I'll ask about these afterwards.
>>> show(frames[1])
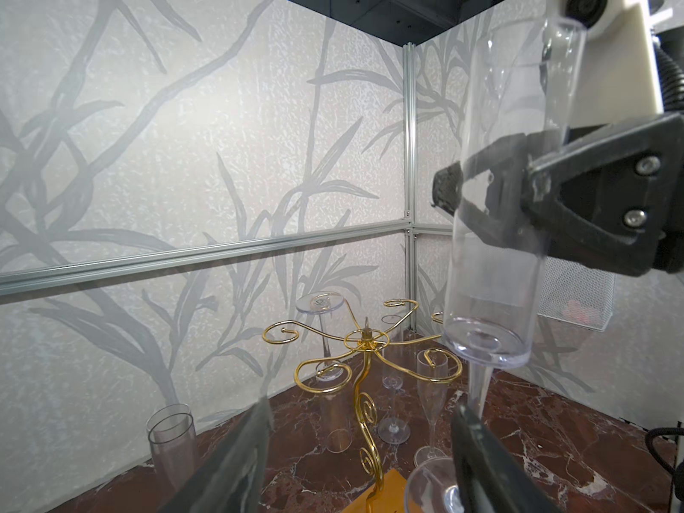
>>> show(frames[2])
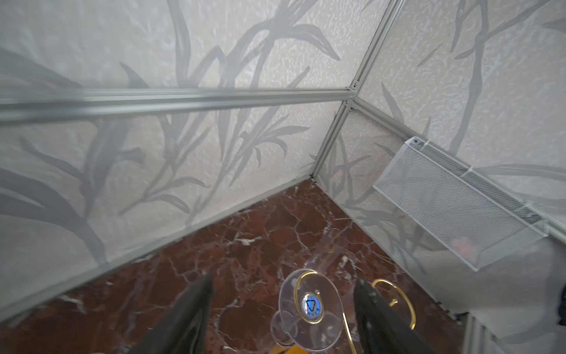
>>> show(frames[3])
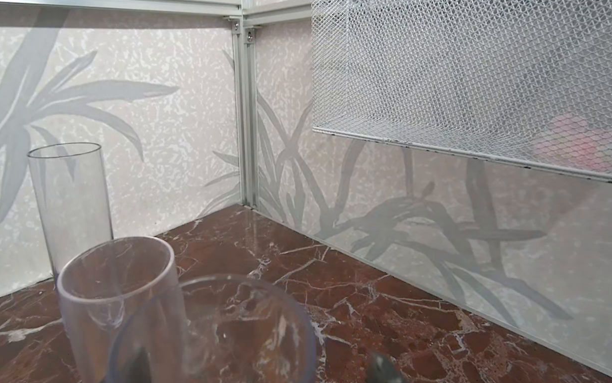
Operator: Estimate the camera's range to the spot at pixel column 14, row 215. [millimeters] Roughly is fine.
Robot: 451 mm
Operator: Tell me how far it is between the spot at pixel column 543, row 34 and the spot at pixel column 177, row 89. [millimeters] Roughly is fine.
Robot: 543 mm
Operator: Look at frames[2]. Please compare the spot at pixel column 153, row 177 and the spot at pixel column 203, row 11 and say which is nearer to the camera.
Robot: the spot at pixel column 203, row 11
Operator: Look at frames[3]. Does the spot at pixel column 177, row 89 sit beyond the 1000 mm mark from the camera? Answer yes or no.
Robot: no
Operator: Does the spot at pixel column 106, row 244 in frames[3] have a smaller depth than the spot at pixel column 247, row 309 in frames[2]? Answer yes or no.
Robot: yes
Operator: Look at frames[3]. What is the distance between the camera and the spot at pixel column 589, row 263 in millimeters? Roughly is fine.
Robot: 453 mm
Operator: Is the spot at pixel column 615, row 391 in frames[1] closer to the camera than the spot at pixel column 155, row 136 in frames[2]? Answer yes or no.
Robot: no
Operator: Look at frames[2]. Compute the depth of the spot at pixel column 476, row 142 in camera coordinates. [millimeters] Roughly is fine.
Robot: 562 mm
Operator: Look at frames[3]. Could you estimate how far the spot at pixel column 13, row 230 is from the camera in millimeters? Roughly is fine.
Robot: 455 mm
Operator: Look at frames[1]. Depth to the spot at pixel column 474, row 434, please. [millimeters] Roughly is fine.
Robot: 74 mm
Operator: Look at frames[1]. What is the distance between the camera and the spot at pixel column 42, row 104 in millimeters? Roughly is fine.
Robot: 511 mm
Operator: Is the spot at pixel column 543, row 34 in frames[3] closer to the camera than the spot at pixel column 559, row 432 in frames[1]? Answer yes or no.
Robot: yes
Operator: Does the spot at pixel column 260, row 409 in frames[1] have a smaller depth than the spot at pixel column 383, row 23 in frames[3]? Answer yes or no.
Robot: yes
